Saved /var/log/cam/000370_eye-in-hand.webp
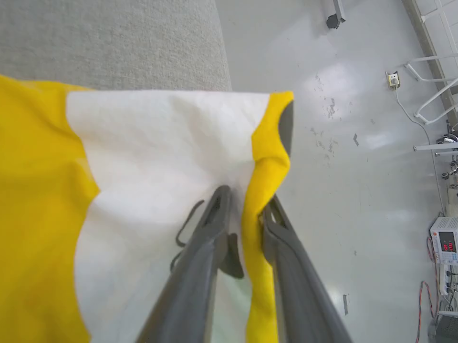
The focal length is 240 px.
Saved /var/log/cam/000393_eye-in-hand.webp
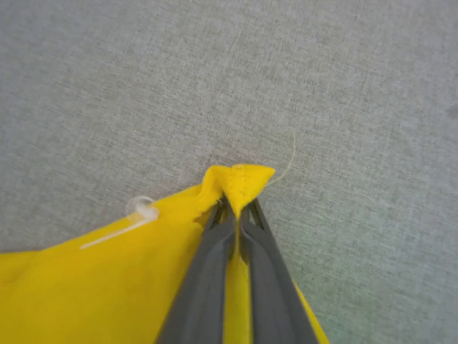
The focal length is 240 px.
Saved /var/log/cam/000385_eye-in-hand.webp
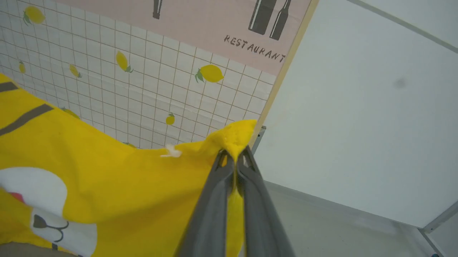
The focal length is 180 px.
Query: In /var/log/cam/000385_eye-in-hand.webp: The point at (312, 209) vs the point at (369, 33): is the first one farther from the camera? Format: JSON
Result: {"value": true}
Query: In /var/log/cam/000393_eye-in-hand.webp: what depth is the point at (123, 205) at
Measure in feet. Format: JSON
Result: {"value_ft": 0.3}
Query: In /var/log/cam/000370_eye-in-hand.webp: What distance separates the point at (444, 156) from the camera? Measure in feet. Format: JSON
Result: {"value_ft": 6.7}
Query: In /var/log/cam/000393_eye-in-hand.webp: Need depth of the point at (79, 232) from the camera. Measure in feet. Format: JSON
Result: {"value_ft": 0.3}
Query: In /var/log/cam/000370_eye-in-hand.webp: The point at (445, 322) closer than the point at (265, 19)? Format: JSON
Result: {"value": false}
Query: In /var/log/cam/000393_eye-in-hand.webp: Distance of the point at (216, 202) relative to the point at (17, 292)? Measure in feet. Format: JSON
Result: {"value_ft": 0.3}
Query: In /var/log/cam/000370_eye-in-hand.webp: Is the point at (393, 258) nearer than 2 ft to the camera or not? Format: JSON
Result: {"value": false}
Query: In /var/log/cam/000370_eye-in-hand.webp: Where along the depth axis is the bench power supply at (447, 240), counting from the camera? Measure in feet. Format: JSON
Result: {"value_ft": 4.6}
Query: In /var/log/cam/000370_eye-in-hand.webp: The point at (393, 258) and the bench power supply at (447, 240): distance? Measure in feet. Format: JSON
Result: {"value_ft": 2.1}
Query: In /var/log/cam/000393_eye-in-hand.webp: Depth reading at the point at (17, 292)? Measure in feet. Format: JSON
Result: {"value_ft": 0.3}
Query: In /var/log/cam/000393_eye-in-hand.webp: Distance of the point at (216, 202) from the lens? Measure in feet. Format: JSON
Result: {"value_ft": 0.3}
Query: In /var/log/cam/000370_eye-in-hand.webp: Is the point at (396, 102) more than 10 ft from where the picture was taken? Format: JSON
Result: {"value": false}
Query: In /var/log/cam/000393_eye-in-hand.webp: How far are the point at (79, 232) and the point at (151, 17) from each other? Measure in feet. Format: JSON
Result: {"value_ft": 0.3}
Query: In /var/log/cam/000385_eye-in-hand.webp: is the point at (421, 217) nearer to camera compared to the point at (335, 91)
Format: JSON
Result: {"value": false}
